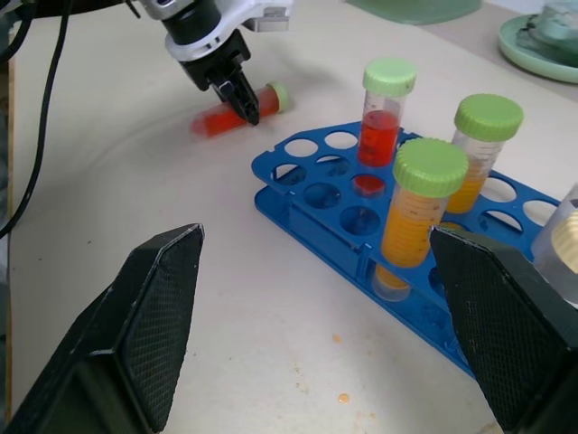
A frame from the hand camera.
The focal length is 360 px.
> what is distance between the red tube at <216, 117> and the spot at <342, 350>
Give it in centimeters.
26.6
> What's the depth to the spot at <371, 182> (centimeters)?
27.9
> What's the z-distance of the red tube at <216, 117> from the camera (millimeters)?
380
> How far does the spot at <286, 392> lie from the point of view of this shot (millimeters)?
220
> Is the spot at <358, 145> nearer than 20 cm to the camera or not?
No.
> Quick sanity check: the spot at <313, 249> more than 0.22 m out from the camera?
Yes.
